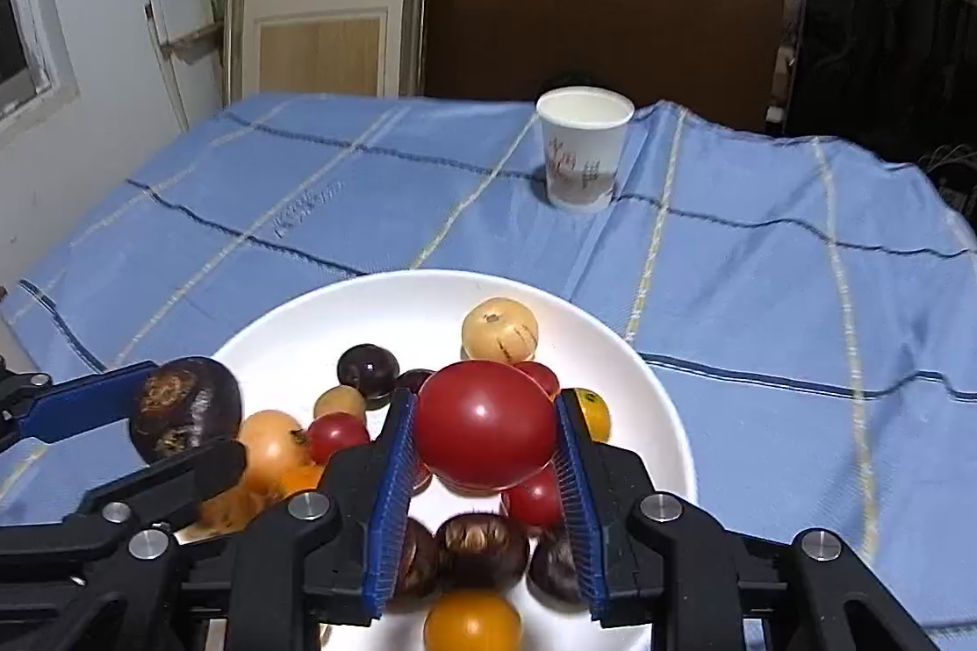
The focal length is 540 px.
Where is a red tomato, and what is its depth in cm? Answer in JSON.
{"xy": [485, 425], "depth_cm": 10.5}
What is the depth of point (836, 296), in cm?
34.0
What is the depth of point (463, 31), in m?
1.216
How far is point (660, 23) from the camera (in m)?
1.068
